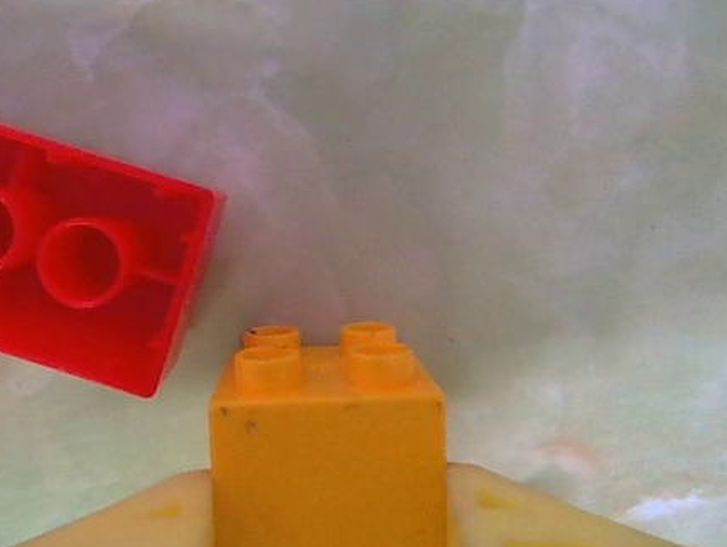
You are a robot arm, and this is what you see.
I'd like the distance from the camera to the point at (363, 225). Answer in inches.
4.7 in.
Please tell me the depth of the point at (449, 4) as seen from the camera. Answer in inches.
Its depth is about 4.5 in.
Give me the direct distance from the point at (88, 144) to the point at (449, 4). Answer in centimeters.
approx 6.8 cm
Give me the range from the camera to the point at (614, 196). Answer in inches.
Its depth is about 4.8 in.
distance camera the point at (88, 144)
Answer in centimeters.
The point at (88, 144) sits about 11.2 cm away.
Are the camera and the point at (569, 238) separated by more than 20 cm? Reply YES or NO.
NO.
